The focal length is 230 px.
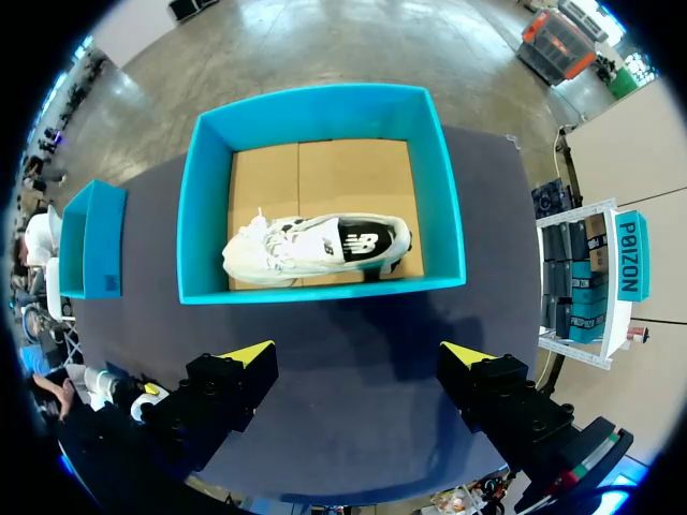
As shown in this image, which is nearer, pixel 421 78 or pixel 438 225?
pixel 438 225

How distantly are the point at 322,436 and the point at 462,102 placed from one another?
204.8cm

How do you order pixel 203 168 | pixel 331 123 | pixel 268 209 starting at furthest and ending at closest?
pixel 268 209, pixel 331 123, pixel 203 168

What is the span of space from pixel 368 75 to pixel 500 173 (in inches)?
58.50

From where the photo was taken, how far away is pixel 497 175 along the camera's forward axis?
41.2cm

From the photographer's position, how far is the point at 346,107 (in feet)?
0.987

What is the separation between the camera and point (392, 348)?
1.259 feet

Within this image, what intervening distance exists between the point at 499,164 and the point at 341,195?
0.374 m

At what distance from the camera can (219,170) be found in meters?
0.332

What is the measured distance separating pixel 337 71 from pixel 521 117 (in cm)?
164.1

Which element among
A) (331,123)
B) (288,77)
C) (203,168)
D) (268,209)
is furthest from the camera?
(288,77)

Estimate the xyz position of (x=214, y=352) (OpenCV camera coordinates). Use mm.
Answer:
(-291, 179, 362)

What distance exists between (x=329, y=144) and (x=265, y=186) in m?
0.144

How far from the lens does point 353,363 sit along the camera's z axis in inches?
14.91

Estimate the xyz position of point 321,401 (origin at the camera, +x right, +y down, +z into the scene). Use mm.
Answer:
(-71, 265, 372)

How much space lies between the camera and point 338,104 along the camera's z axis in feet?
0.959

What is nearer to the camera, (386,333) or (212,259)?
(212,259)

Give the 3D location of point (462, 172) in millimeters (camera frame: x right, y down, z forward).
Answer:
(214, -190, 406)

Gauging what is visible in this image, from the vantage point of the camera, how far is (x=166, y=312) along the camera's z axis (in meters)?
0.359

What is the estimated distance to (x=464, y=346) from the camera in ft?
1.285

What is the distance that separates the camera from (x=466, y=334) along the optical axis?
39.3 centimetres

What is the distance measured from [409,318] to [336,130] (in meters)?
0.365

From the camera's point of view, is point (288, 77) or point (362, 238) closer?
point (362, 238)
